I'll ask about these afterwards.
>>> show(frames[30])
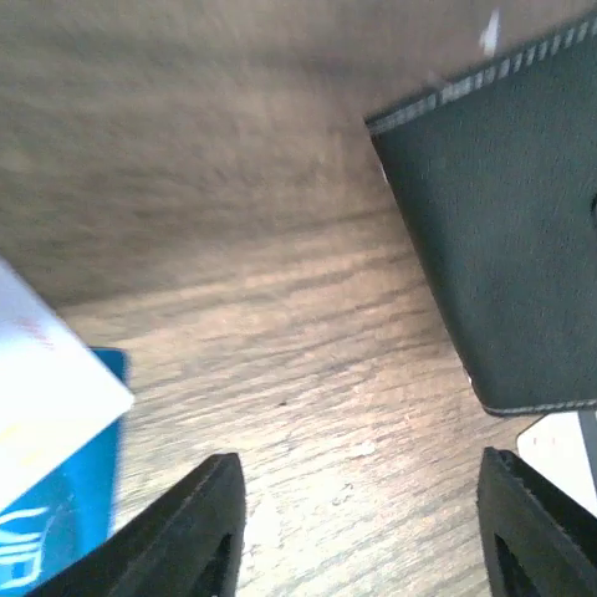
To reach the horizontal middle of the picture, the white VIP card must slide right.
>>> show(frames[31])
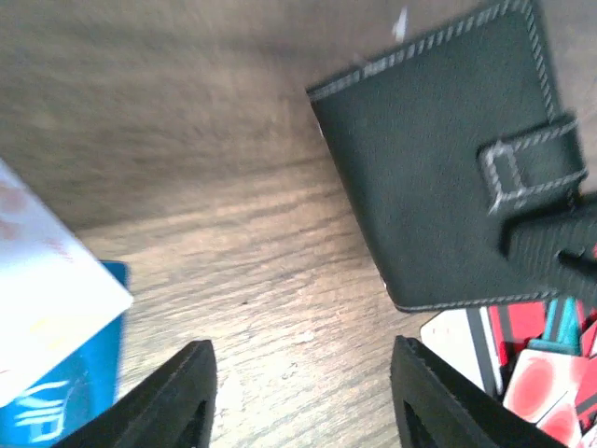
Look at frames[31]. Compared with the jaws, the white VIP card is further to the left in the image.
